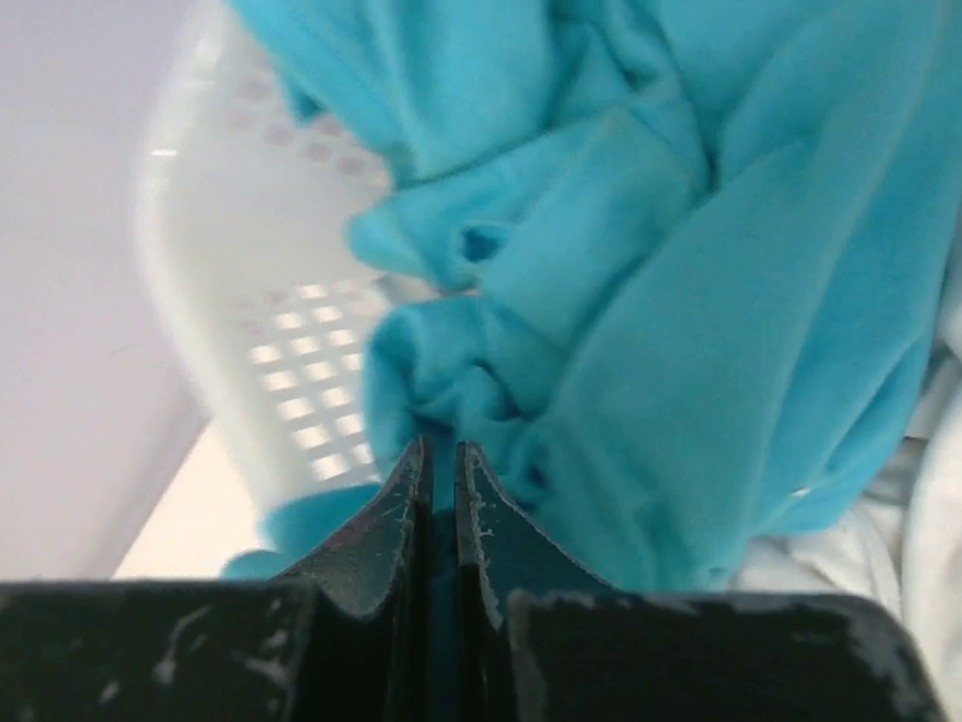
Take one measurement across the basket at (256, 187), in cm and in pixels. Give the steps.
Real size: about 6.6 cm
Opposite edges: (147, 285), (345, 223)
Apparent size = sqrt((345 - 147)^2 + (285 - 223)^2) = 207 px
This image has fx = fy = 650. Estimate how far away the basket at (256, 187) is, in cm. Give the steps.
Depth = focal length * real size / apparent size = 650 * 6.6 / 207 = 20.7 cm
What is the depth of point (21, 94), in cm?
19.8
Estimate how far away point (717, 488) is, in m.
0.129
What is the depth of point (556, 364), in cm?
15.7
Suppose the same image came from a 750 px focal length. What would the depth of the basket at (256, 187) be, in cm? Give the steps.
Depth = focal length * real size / apparent size = 750 * 6.6 / 207 = 23.9 cm
